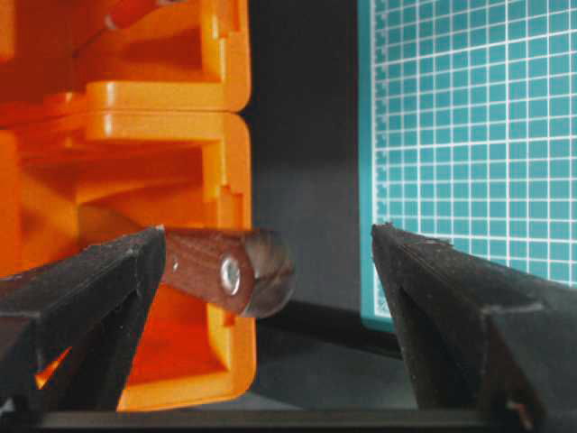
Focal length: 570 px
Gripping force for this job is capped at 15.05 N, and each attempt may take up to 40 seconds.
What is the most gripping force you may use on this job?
I may use at most 15.05 N of gripping force.
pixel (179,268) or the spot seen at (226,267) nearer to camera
The spot seen at (226,267)
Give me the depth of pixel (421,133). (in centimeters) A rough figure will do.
33cm
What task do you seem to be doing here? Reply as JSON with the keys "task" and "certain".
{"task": "moving a brown handle-like object into or out of a bin", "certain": false}
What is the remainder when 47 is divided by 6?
The remainder is 5, because 6 times 7 is 42.
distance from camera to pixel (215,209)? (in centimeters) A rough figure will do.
22cm
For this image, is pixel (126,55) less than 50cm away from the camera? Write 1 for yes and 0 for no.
1
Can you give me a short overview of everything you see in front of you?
On the left there are bright orange plastic bins, and on the right there is a teal mat with a white grid, with a dark surface between them. A brown, handle-like object with a dark rounded end sticks out over the edge of one bin. My two dark gripper fingers come in from the left and right near the bottom.
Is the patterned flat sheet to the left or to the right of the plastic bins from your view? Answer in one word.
Right
